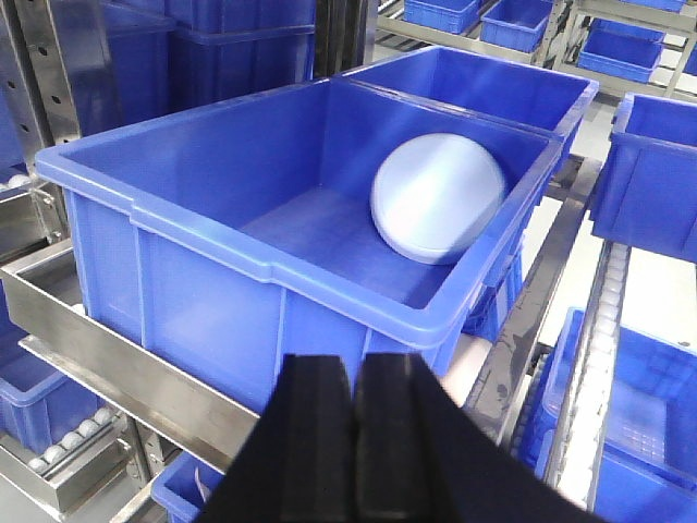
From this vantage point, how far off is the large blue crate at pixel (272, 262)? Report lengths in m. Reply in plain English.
Measured from the camera, the large blue crate at pixel (272, 262) is 0.34 m away.
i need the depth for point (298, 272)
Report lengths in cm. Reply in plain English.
Point (298, 272) lies at roughly 33 cm from the camera.
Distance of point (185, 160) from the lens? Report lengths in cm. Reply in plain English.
Along the camera's viewing axis, point (185, 160) is 55 cm out.
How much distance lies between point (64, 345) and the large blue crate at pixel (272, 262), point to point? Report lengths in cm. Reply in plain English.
Between point (64, 345) and the large blue crate at pixel (272, 262), the distance is 29 cm.
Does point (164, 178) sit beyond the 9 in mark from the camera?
Yes
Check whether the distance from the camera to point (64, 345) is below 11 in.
No
